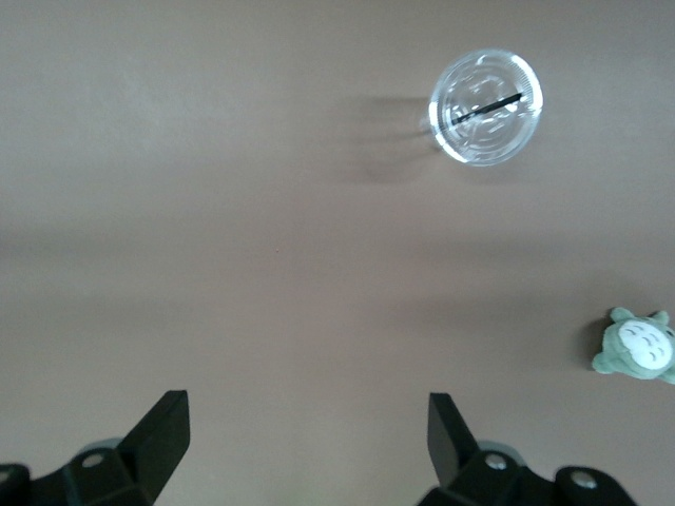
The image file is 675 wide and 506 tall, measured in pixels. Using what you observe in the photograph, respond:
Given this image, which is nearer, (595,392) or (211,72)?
(211,72)

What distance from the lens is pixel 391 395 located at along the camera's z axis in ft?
1.902

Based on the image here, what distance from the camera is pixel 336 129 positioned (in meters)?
0.496

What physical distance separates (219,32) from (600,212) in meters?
0.519

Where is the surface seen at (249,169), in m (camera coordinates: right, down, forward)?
(-0.113, -0.106, 0.507)

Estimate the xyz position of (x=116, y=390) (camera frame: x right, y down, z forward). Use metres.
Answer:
(-0.319, 0.194, 0.578)

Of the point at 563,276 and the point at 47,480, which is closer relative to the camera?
the point at 47,480

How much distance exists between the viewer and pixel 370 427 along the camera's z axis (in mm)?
591

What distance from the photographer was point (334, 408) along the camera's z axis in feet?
1.916

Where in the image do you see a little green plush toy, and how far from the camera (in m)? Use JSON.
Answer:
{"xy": [637, 349], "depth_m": 0.495}

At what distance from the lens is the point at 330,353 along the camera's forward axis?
56.4 cm

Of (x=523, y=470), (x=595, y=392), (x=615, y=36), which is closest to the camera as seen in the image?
(x=523, y=470)

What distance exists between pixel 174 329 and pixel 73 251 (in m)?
0.165

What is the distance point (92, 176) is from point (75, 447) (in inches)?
15.87

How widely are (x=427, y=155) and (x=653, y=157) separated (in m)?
0.283

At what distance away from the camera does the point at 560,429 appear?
0.593m

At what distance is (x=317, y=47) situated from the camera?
475 millimetres

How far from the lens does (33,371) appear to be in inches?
22.48
